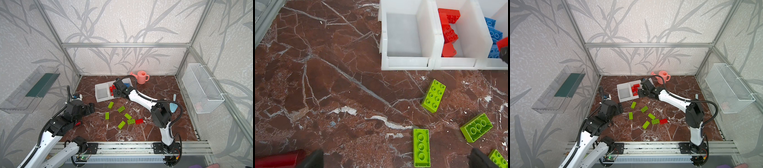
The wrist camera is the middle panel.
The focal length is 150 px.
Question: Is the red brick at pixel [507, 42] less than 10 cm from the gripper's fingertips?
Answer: no

